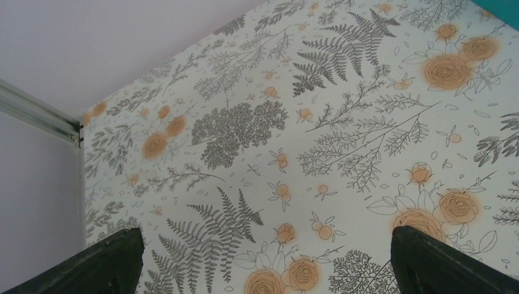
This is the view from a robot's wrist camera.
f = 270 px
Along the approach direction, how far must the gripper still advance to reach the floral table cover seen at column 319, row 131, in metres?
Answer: around 0.203 m
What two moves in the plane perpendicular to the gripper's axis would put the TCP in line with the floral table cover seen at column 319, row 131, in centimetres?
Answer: 6.1 cm to the right, 3.9 cm down
